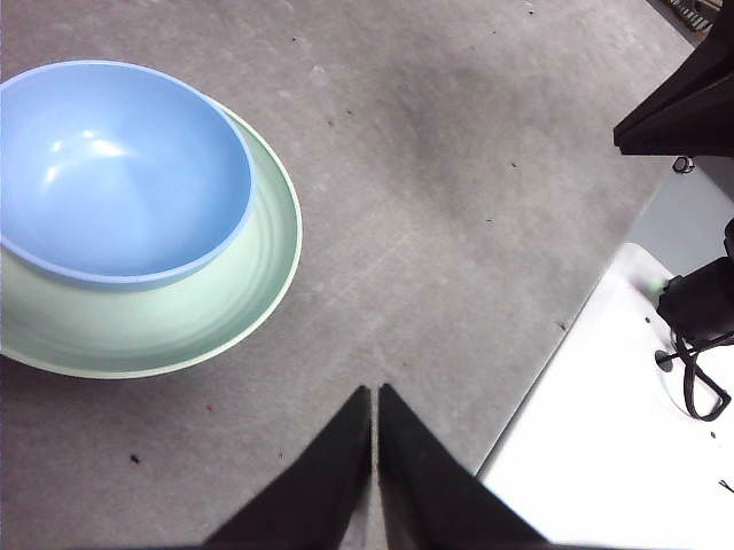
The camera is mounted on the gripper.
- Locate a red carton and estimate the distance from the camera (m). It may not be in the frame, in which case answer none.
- none
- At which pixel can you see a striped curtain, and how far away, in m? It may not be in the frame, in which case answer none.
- none
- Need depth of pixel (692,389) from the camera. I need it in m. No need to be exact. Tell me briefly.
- About 0.45 metres.
